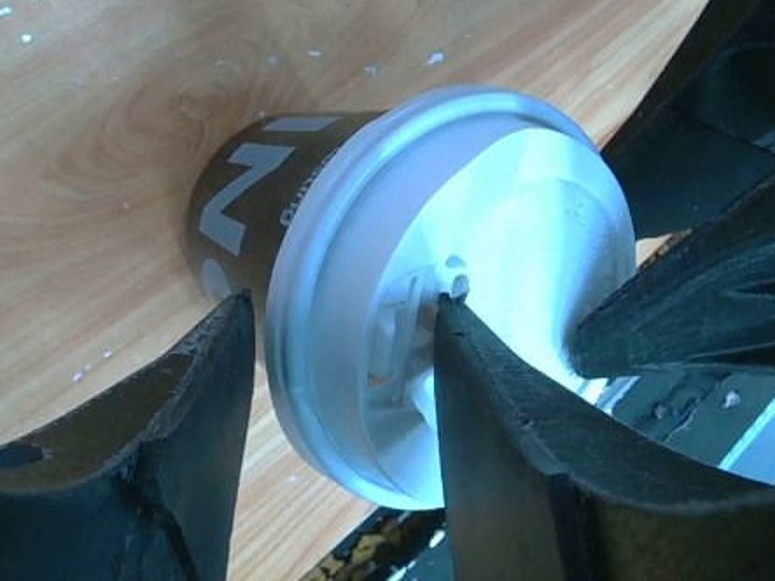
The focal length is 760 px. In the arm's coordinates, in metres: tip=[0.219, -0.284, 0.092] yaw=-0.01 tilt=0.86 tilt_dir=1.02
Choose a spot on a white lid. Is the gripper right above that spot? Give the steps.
White lid: at (487, 235)
Where the gripper would land: (342, 313)
Gap right in the picture ≈ 0.021 m
Gap up in the picture ≈ 0.017 m
Picture right, in the arm's axes = (cos(yaw), sin(yaw)) = (cos(-0.01), sin(-0.01)) = (1.000, -0.010)
Picture up, in the arm's axes = (-sin(yaw), cos(yaw)) = (0.010, 1.000)
Move = gap right · picture right + gap up · picture up = 0.021 · (1.000, -0.010) + 0.017 · (0.010, 1.000) = (0.021, 0.017) m
Goal = tip + move = (0.219, -0.284) + (0.021, 0.017) = (0.240, -0.267) m
Length of the move = √(0.021² + 0.017²) = 0.027 m
Lined up (within 0.02 m)? 0.027 ≥ 0.02, so no
